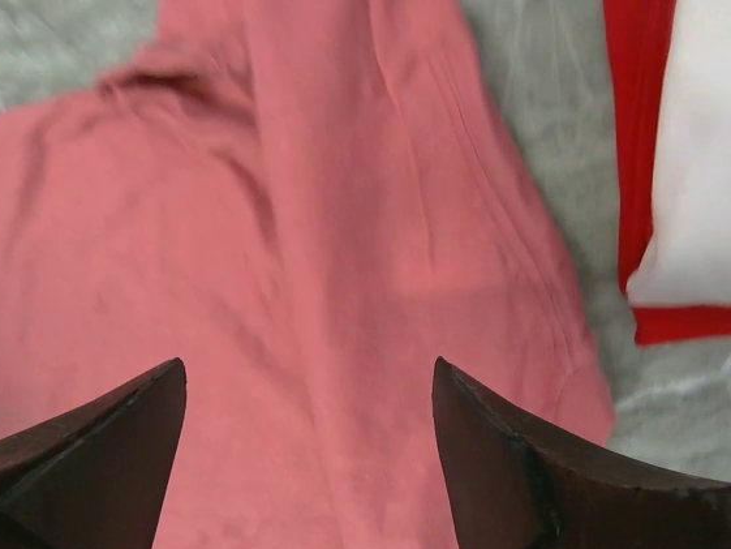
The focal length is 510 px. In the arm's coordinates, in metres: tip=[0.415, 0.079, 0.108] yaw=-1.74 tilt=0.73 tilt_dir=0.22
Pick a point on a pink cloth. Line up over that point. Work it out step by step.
Pink cloth: at (292, 205)
Where the gripper would land: (383, 310)
Error right in the image ≈ -0.044 m
Error up in the image ≈ 0.048 m
Image right, in the arm's axes = (cos(yaw), sin(yaw)) = (cos(-1.74), sin(-1.74)) = (-0.168, -0.986)
Image up, in the arm's axes = (-sin(yaw), cos(yaw)) = (0.986, -0.168)
Move = error right × image right + error up × image up = -0.044 × (-0.168, -0.986) + 0.048 × (0.986, -0.168) = (0.055, 0.035) m
Goal = tip + move = (0.415, 0.079) + (0.055, 0.035) = (0.470, 0.114) m
Length of the move = √(0.055² + 0.035²) = 0.065 m
Lined up already (within 0.02 m)? 0.065 ≥ 0.02, so no
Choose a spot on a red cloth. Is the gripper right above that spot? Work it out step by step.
Red cloth: at (640, 25)
Where the gripper would land: (383, 310)
Error right in the image ≈ 0.090 m
Error up in the image ≈ 0.108 m
Image right, in the arm's axes = (cos(yaw), sin(yaw)) = (cos(-1.74), sin(-1.74)) = (-0.168, -0.986)
Image up, in the arm's axes = (-sin(yaw), cos(yaw)) = (0.986, -0.168)
Move = error right × image right + error up × image up = 0.090 × (-0.168, -0.986) + 0.108 × (0.986, -0.168) = (0.091, -0.107) m
Goal = tip + move = (0.415, 0.079) + (0.091, -0.107) = (0.506, -0.028) m
Length of the move = √(0.091² + (-0.107)²) = 0.140 m
Lined up (within 0.02 m)? 0.140 ≥ 0.02, so no
